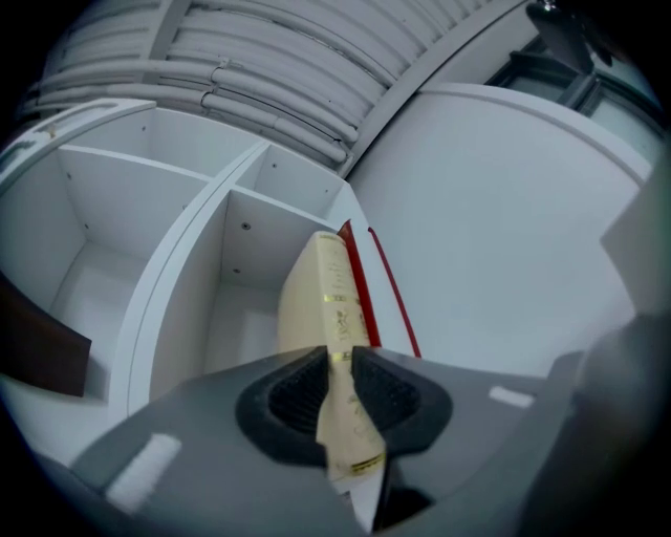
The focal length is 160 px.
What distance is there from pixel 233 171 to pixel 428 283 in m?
0.622

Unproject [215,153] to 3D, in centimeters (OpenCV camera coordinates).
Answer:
(-37.0, -34.5, 34.0)

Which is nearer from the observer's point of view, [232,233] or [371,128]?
[232,233]

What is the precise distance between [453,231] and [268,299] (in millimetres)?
622

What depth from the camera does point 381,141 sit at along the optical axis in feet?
3.310

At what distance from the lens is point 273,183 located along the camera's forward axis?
0.454 m

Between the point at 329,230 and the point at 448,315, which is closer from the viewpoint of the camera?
the point at 329,230

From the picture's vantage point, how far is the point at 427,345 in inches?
18.14

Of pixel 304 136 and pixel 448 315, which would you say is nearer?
pixel 448 315

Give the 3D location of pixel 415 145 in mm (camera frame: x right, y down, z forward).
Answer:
(434, -697, 709)

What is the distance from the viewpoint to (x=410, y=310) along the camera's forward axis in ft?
1.818

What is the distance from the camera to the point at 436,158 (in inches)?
22.87

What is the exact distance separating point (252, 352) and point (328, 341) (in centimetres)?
26.7

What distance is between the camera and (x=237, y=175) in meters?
0.205

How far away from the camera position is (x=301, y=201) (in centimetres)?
52.9

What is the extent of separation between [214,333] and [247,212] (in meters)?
0.248

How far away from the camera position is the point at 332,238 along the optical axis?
0.177 m

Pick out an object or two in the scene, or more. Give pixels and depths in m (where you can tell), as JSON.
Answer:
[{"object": "shelf", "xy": [189, 283]}, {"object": "cream book", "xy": [322, 299], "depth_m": 0.131}]
